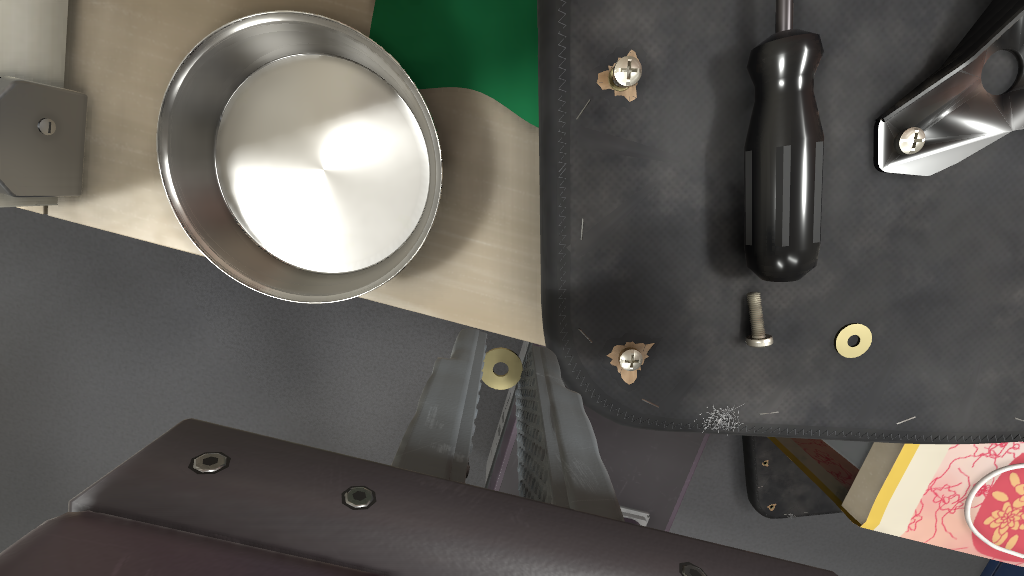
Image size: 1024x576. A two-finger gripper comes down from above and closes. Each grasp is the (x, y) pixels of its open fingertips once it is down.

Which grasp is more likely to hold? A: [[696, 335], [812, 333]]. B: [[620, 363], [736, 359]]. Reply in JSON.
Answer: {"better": "A", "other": "misses"}

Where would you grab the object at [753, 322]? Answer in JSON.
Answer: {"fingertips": [[728, 318], [784, 322]]}

